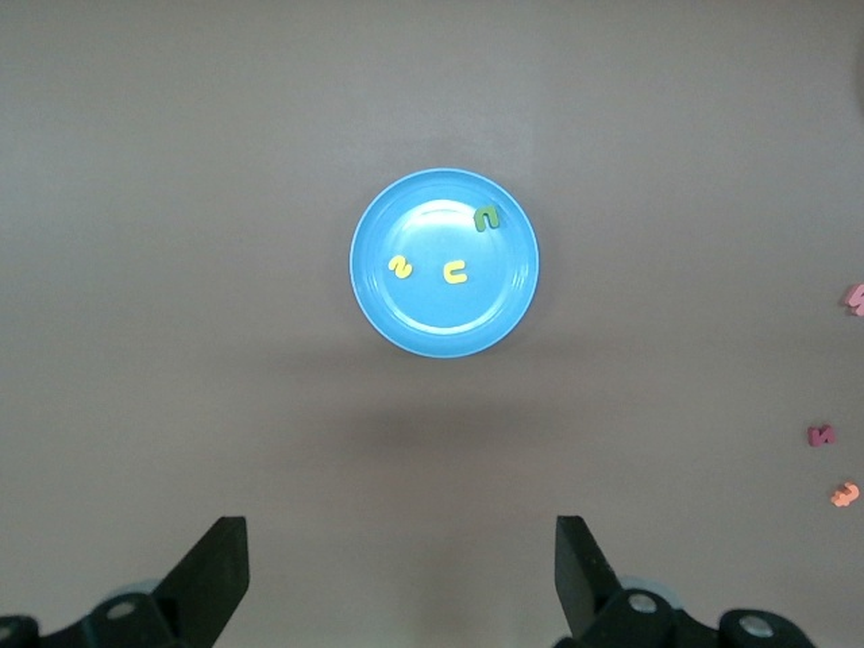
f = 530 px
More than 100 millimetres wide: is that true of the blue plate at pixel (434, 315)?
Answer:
yes
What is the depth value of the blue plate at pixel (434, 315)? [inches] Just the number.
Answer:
22.6
